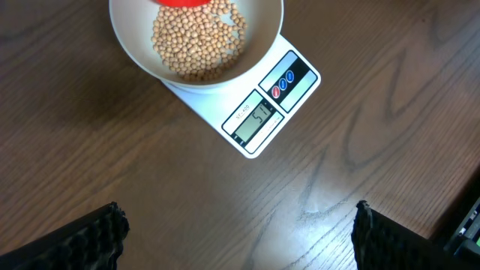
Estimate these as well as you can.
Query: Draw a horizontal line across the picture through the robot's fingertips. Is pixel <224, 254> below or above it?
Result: Pixel <224, 254> appears below the robot's fingertips in the picture.
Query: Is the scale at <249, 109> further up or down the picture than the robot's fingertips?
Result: The scale at <249, 109> is further up in the picture.
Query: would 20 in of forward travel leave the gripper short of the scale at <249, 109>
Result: Nope
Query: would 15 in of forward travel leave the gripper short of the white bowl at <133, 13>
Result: Nope
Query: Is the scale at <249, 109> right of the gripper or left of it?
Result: Going by the photo, right.
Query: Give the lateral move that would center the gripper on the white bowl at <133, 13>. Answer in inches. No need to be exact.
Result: Maybe 4 in to the left.
